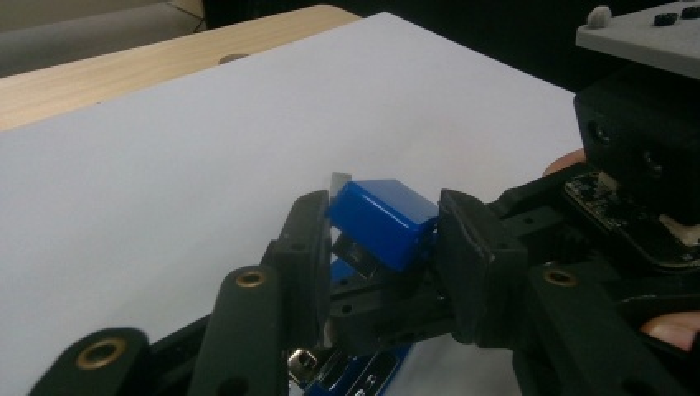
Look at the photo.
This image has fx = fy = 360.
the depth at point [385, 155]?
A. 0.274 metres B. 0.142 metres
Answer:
A. 0.274 metres
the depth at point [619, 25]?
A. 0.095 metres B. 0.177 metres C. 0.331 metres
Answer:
A. 0.095 metres
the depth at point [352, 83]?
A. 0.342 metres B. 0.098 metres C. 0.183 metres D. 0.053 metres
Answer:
A. 0.342 metres
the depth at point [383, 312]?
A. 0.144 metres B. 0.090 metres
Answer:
B. 0.090 metres
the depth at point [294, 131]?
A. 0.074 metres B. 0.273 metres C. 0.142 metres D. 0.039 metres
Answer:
B. 0.273 metres
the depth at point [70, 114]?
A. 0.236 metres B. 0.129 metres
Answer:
A. 0.236 metres
